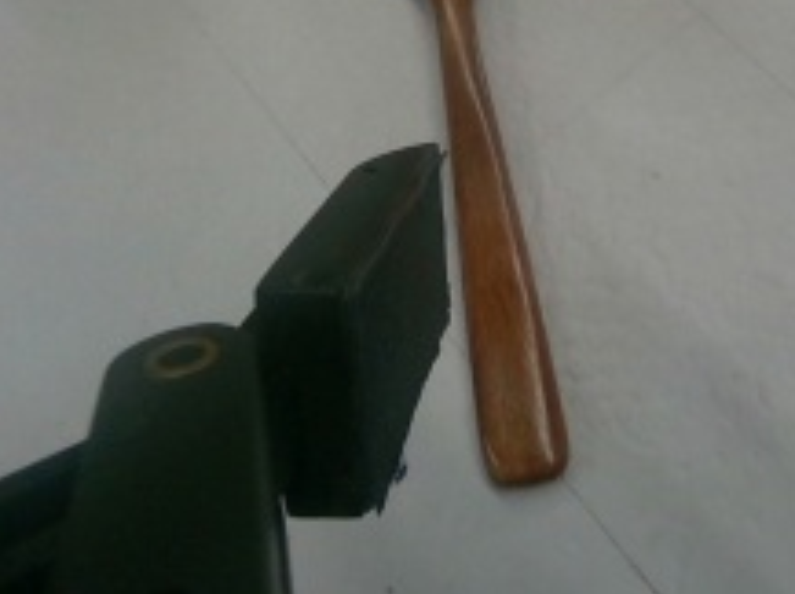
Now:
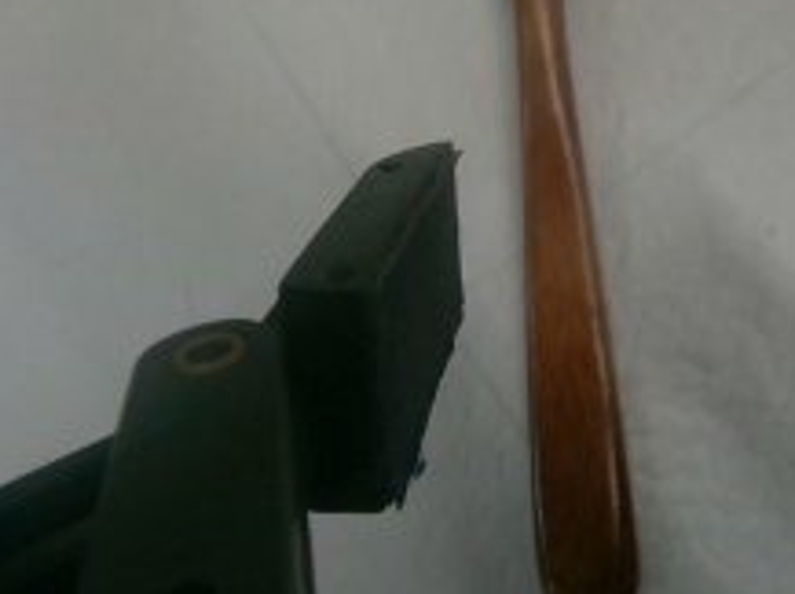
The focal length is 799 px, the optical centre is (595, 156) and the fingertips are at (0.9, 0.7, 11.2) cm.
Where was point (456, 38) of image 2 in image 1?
[390, 53]
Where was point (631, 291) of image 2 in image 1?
[546, 232]
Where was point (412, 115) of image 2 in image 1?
[358, 116]
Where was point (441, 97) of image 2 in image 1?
[381, 100]
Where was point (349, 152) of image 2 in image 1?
[309, 152]
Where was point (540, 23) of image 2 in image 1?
[454, 29]
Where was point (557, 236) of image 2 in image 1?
[480, 187]
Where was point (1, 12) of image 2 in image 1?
[7, 68]
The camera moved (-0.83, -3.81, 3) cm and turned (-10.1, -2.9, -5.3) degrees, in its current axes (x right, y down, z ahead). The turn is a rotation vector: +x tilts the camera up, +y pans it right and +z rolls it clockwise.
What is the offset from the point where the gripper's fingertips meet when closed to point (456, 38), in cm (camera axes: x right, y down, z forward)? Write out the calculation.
Same point in image 1: (390, 53)
Lens distortion: small
Without the rotation = (390, 53) rotated by (10.1, 2.9, 5.3) degrees = (442, -110)
Shift in y = -110 − 38 = -148 px
Pixels from centre = -110 − 156 = -266 px
Depth = (focal length × move down − pixels from centre × move ahead) / shift = (799 × (-3.81) − (-266) × 3) / (-148) = (-3044.19 − (-798)) / (-148) = -2246.19 / (-148) = 15.2 cm
Right of the camera = (x − centre x) × depth / focal length = (456 − 595) × 15.2 / 799 = -2.6 cm
Down from the camera = (y − centre y) × depth / focal length = (38 − 156) × 15.2 / 799 = -2.2 cm
From the fingertips = (right, down, depth) − fingertips = (-2.6, -2.2, 15.2) − (0.9, 0.7, 11.2) = (-3.5, -2.9, 4.0) cm
Would the fingertips close on that exact spot? no
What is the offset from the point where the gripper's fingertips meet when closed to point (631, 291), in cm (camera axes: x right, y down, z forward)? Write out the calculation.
Same point in image 1: (546, 232)
Lens distortion: small
Without the rotation = (546, 232) rotated by (10.1, 2.9, 5.3) degrees = (586, 88)
Shift in y = 88 − 291 = -203 px
Pixels from centre = 88 − 156 = -68 px
Depth = (focal length × move down − pixels from centre × move ahead) / shift = (799 × (-3.81) − (-68) × 3) / (-203) = (-3044.19 − (-204)) / (-203) = -2840.19 / (-203) = 14.0 cm
Right of the camera = (x − centre x) × depth / focal length = (631 − 595) × 14.0 / 799 = 0.6 cm
Down from the camera = (y − centre y) × depth / focal length = (291 − 156) × 14.0 / 799 = 2.4 cm
From the fingertips = (right, down, depth) − fingertips = (0.6, 2.4, 14.0) − (0.9, 0.7, 11.2) = (-0.3, 1.7, 2.8) cm
Would the fingertips close on that exact spot? no
